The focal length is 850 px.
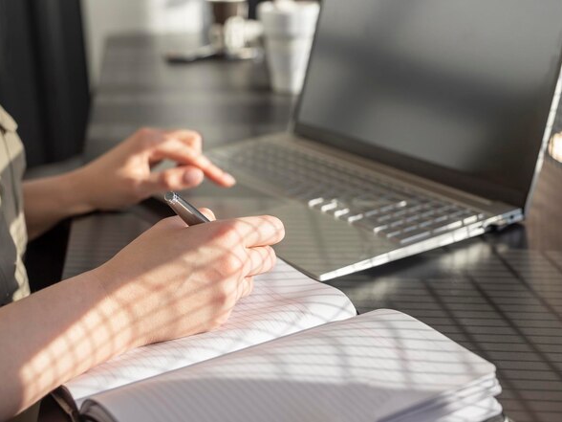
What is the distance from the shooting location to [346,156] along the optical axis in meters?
1.13

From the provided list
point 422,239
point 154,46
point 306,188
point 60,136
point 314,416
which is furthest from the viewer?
point 60,136

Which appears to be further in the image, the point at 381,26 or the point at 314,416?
the point at 381,26

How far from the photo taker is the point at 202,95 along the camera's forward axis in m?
1.61

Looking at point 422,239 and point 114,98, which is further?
point 114,98

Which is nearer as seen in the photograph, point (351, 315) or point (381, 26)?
point (351, 315)

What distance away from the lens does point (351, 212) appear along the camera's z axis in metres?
0.93

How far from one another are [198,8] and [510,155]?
171 centimetres

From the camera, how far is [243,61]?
1.90m

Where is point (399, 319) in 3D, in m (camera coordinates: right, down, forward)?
(0.09, 0.08, 0.64)

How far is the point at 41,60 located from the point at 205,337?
2529 mm

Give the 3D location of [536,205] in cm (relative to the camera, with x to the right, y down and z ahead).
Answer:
(30, -1, 101)

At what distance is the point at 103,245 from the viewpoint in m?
0.91

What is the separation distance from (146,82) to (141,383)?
121 cm

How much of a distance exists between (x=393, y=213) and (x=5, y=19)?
2.23 metres

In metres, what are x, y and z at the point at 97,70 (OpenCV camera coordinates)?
(-0.68, -0.52, 3.18)

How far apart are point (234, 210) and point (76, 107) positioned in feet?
7.69

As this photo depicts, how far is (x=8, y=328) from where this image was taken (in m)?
0.63

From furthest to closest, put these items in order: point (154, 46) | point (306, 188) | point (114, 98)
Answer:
point (154, 46) → point (114, 98) → point (306, 188)

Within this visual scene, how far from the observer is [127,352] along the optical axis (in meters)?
0.66

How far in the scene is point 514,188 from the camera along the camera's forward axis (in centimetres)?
92

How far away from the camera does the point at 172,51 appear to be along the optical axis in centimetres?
197

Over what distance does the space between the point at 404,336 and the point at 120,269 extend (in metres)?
0.23
